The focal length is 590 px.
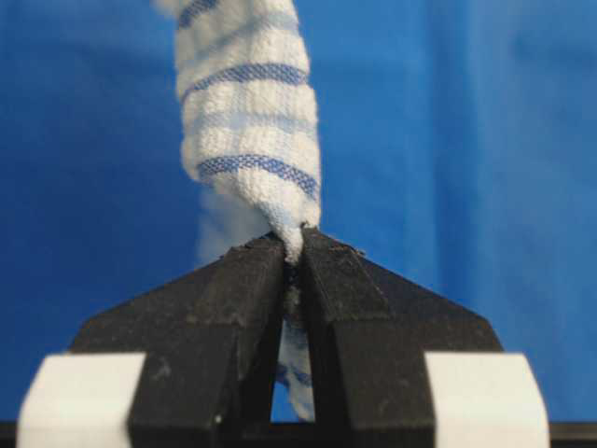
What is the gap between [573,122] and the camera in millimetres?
394

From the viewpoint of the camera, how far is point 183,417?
69 mm

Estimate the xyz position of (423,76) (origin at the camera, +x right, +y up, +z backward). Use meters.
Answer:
(0.091, 0.096, -0.396)

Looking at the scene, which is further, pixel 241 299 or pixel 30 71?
pixel 30 71

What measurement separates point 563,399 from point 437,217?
13.7 cm

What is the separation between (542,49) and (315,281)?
0.354 meters

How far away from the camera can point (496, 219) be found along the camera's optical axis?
381mm

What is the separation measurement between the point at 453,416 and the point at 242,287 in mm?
52

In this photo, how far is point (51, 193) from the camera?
14.41 inches

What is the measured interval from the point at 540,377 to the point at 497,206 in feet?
0.361

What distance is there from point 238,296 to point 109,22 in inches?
13.56

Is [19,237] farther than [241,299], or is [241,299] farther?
[19,237]

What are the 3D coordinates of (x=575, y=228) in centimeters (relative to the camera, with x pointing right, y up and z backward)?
(18.6, -0.6, -38.4)

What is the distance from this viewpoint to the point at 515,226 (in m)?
0.381

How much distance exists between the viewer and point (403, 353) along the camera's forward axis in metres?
0.085

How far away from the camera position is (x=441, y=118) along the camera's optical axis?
39.1cm

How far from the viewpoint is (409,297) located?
0.102 meters

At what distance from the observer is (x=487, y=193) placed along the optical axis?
38.4 cm

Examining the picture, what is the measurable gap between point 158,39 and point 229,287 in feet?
1.067

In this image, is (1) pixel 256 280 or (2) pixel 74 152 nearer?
(1) pixel 256 280

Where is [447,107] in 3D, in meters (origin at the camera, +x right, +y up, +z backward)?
(0.105, 0.074, -0.392)
